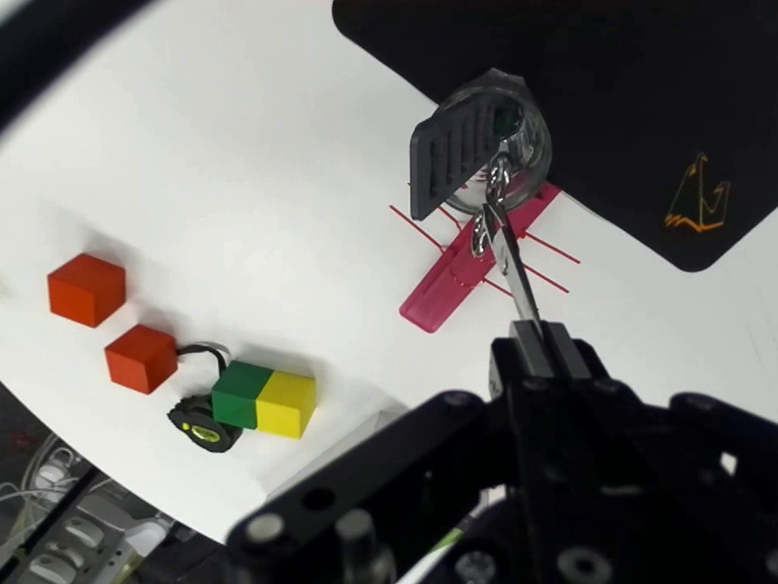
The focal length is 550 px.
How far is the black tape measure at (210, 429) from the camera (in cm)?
63.9
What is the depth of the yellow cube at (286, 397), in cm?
57.7
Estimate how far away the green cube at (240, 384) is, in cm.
58.4
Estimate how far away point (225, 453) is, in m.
0.719
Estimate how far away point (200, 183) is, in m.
0.513
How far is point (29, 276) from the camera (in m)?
0.609
